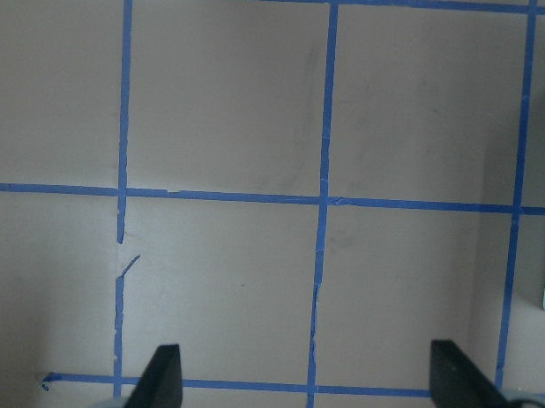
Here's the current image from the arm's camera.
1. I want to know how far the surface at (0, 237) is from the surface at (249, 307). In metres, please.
Roughly 0.320 m
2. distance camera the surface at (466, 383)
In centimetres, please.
Roughly 11.8 cm
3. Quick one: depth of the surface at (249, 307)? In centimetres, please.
Roughly 51.3 cm
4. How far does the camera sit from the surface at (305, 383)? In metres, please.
Roughly 0.522 m
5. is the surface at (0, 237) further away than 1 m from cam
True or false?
False
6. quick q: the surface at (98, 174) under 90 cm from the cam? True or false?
True
